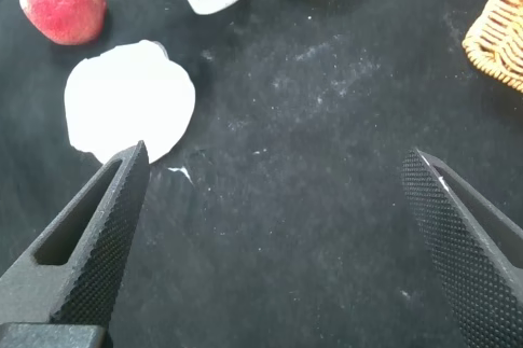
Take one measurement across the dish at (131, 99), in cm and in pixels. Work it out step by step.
Actual size ≈ 10.5 cm
Opposite edges: (65, 103), (194, 100)
Size in pixels = √((194 − 65)² + (103 − 100)²) = 129 px
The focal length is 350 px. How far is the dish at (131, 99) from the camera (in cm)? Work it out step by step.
Distance = focal length × actual size / size in pixels = 350 × 10.5 / 129 = 28.5 cm
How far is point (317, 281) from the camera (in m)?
0.22
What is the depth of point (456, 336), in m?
0.19
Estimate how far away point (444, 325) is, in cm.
19.0
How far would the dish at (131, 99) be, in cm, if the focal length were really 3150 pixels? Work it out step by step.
Distance = focal length × actual size / size in pixels = 3150 × 10.5 / 129 = 256.4 cm
